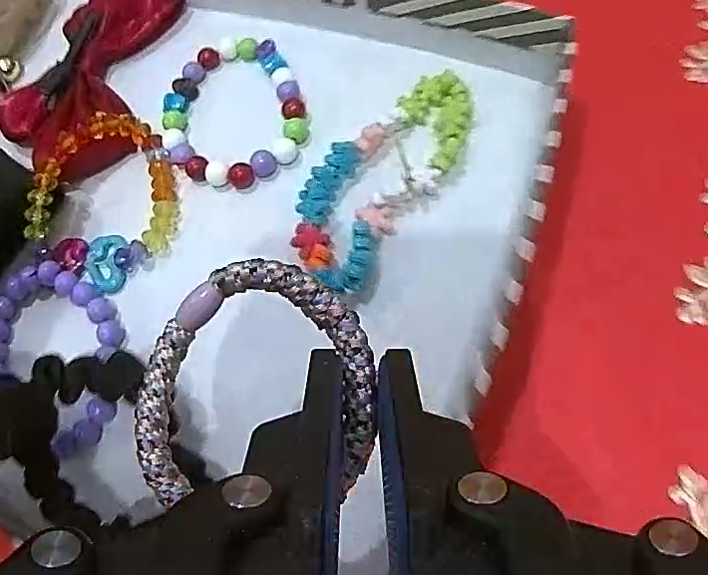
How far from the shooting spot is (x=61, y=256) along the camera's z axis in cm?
22.0

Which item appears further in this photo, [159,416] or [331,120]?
[331,120]

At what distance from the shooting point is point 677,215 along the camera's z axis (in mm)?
200

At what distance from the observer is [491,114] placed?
0.220 meters

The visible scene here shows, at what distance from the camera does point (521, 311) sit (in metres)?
0.197

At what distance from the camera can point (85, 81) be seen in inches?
9.53

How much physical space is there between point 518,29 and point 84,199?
0.599 ft

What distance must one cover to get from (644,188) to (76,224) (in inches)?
8.66

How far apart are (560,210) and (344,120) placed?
0.088 m

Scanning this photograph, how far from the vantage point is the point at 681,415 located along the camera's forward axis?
17.6 centimetres

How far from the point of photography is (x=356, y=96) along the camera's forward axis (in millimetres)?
232

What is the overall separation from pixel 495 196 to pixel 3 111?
0.223 meters

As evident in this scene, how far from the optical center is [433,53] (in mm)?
233

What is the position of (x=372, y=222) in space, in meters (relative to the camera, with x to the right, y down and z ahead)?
(0.006, -0.022, 0.209)

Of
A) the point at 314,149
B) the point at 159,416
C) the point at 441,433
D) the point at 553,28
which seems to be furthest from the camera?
the point at 314,149

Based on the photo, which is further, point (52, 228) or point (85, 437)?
point (52, 228)

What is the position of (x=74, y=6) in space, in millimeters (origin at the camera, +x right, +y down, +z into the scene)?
(-153, -149, 283)

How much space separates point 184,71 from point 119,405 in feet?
0.457

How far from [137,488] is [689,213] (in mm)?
214

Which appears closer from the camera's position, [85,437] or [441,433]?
[441,433]

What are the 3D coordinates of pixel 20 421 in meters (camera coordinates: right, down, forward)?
(-0.097, 0.042, 0.159)

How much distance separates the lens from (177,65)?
0.254m

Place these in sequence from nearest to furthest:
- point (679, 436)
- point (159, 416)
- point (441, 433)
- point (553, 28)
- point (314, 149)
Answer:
point (441, 433) < point (159, 416) < point (679, 436) < point (553, 28) < point (314, 149)
